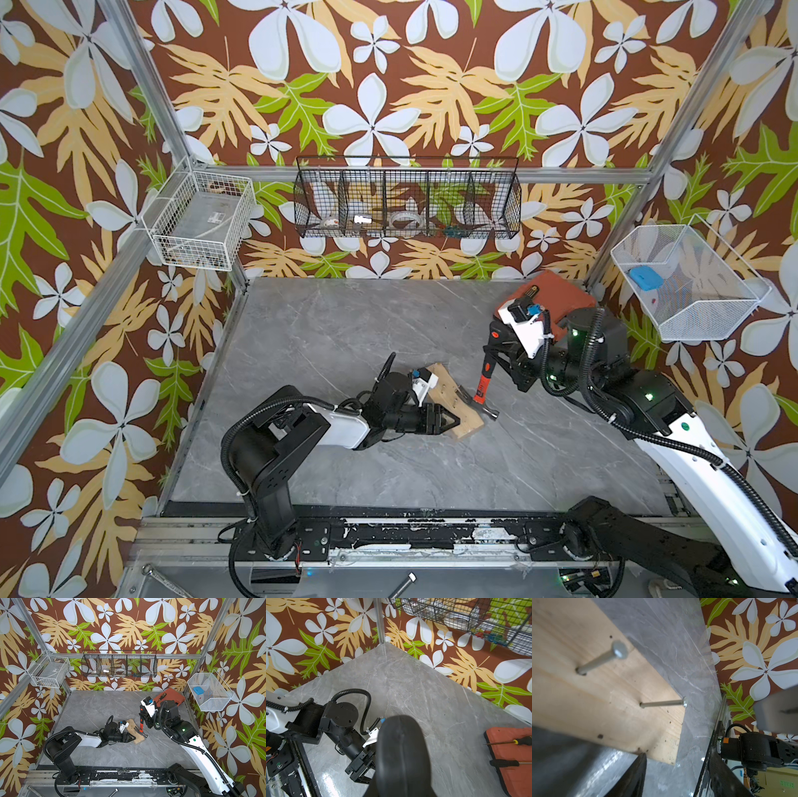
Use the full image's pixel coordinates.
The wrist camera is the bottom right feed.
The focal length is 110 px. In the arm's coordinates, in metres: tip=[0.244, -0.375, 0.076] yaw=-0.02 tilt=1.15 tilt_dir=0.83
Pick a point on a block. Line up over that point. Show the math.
Block: at (570, 694)
Spot straight below the gripper: (631, 751)
Error right in the picture ≈ -0.068 m
Error up in the picture ≈ 0.046 m
Picture right, in the arm's axes = (cos(yaw), sin(yaw)) = (cos(-0.02), sin(-0.02)) = (1.000, -0.020)
Picture up, in the arm's axes = (-sin(yaw), cos(yaw)) = (0.020, 1.000)
Move = error right × picture right + error up × picture up = -0.068 × (1.000, -0.020) + 0.046 × (0.020, 1.000) = (-0.067, 0.047) m
Goal = tip + move = (0.244, -0.375) + (-0.067, 0.047) = (0.177, -0.328) m
Distance to move = √((-0.067)² + 0.047²) = 0.082 m
Already lined up (within 0.02 m)? 0.082 ≥ 0.02, so no
